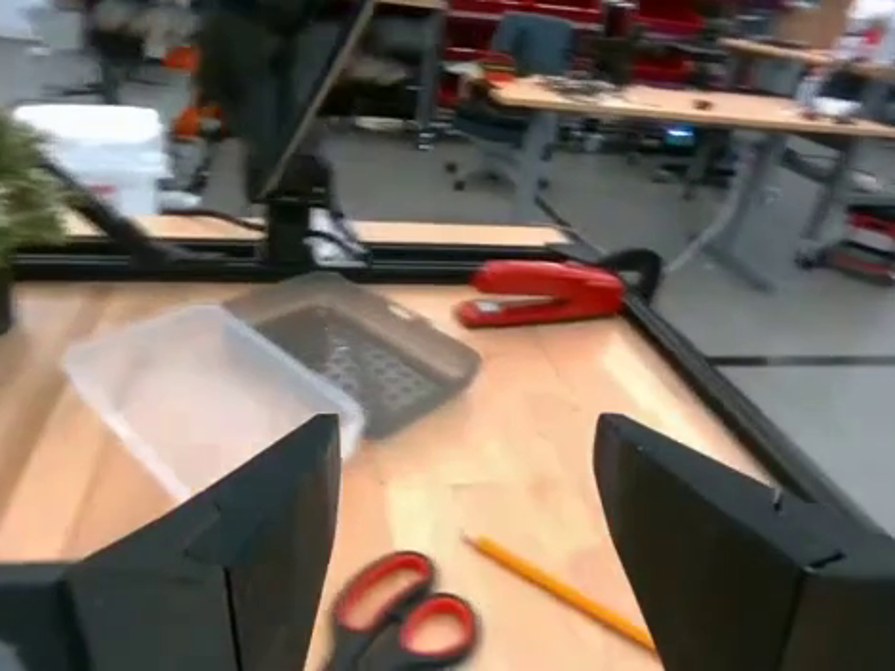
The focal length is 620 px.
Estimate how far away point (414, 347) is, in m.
0.555
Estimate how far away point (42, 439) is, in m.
0.428
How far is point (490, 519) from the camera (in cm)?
40.8
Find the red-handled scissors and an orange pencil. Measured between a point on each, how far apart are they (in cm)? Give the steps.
Red-handled scissors: at (417, 610), depth ≈ 33.7 cm
Orange pencil: at (528, 572), depth ≈ 36.9 cm
Difference across the image ≈ 6.8 cm
Depth difference = 36.9 - 33.7 = 3.2 cm
Total distance = √(difference across the image² + depth difference²) = √(6.8² + 3.2²) = 7.5 cm
